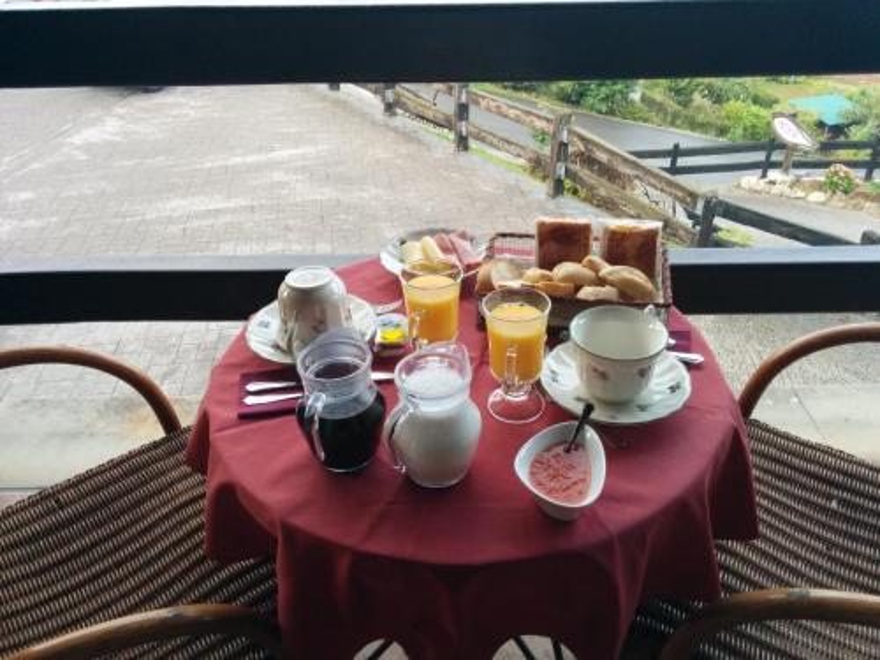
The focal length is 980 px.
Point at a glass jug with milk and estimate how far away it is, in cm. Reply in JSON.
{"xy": [433, 416], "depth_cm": 89.0}
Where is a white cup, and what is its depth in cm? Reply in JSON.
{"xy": [616, 351], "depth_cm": 103.9}
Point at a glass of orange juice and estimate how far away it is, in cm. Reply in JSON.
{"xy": [516, 351], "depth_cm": 101.5}
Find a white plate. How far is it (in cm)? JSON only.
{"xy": [629, 412], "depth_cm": 99.2}
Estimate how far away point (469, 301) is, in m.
1.195
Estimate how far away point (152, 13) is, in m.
1.303
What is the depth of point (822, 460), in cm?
121.1
